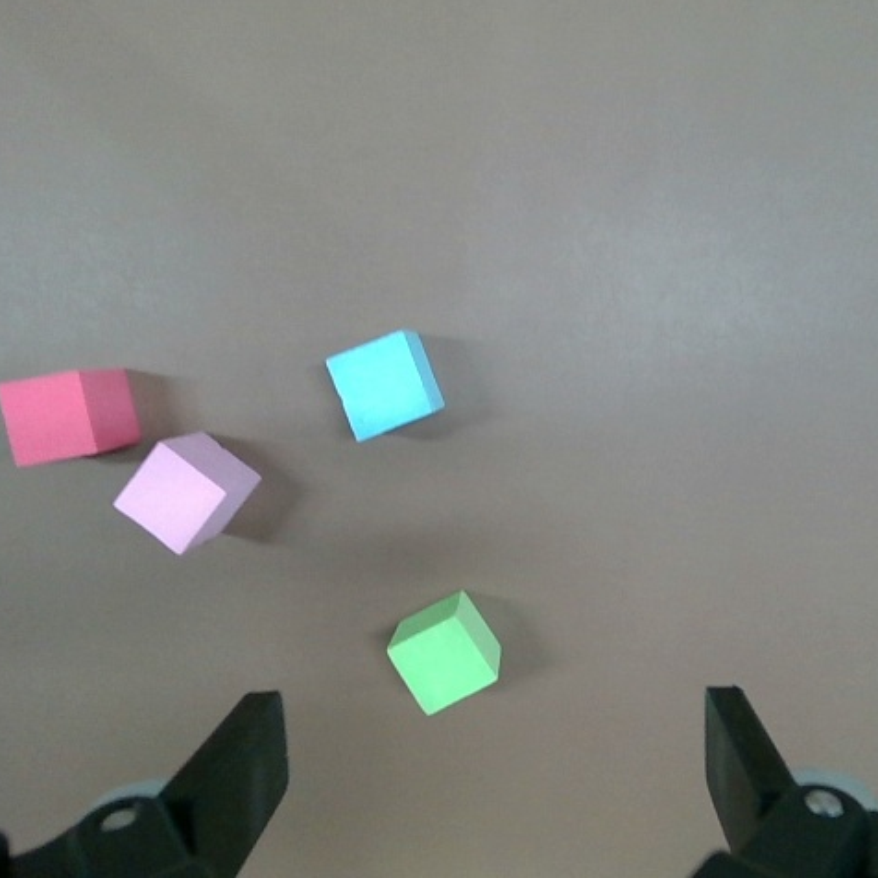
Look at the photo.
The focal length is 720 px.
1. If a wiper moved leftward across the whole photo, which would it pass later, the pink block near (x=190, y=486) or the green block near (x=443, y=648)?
the pink block
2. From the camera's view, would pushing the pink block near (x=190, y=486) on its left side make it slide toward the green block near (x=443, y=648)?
yes
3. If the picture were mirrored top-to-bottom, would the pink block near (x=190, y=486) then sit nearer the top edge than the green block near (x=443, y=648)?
no
